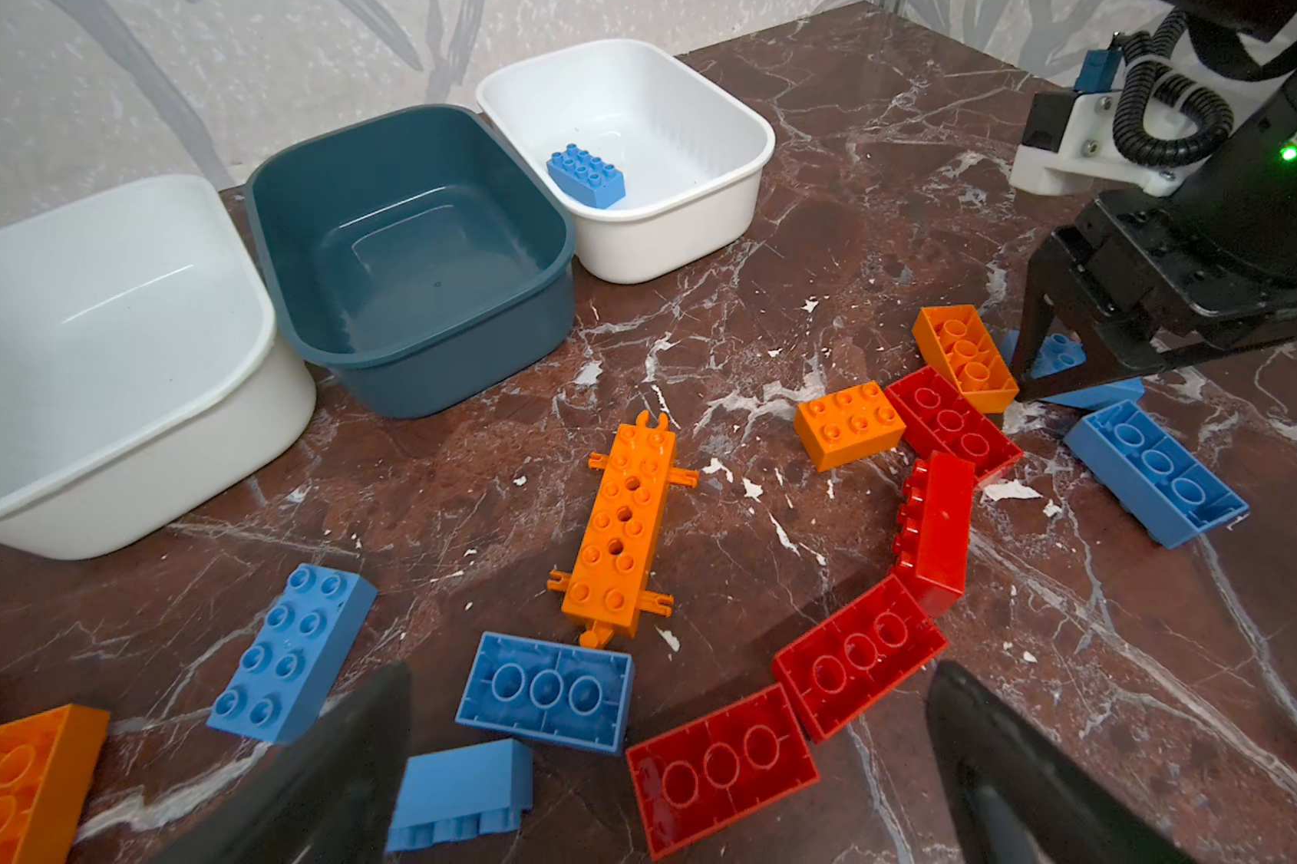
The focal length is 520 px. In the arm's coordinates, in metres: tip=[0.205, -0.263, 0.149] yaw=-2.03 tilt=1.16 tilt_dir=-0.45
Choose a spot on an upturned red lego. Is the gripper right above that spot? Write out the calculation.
Upturned red lego: pixel (722, 765)
Where the gripper would land: (671, 779)
Gap right in the image: about 0.019 m
Gap up in the image: about 0.004 m
Image right, in the arm's axes = (cos(yaw), sin(yaw)) = (cos(-2.03), sin(-2.03)) = (-0.443, -0.896)
Image up, in the arm's axes = (-sin(yaw), cos(yaw)) = (0.896, -0.443)
Move = gap right * image right + gap up * image up = 0.019 * (-0.443, -0.896) + 0.004 * (0.896, -0.443) = (-0.005, -0.019) m
New position = tip + move = (0.205, -0.263) + (-0.005, -0.019) = (0.200, -0.282) m
Length of the move = sqrt((-0.005)^2 + (-0.019)^2) = 0.01965 m
Lined up (within 0.02 m)? 0.01965 < 0.02, so yes
